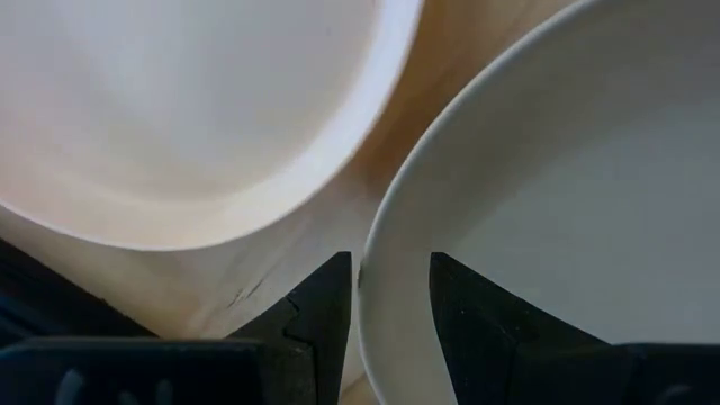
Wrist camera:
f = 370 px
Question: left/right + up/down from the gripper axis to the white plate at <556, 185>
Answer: Right: 52 mm and up: 22 mm.

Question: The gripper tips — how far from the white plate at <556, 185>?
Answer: 59 mm.

